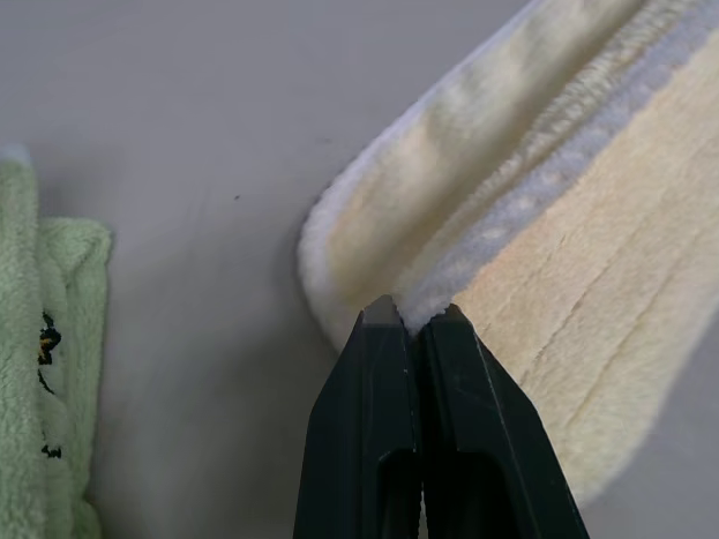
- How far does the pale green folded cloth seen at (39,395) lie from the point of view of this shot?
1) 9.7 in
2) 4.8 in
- 2)
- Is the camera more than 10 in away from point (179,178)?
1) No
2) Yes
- 1)
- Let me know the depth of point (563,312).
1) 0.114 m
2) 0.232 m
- 1)
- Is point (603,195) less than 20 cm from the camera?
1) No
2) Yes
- 2)
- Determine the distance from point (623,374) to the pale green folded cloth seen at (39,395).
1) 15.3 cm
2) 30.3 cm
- 1)
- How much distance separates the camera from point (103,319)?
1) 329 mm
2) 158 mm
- 2)
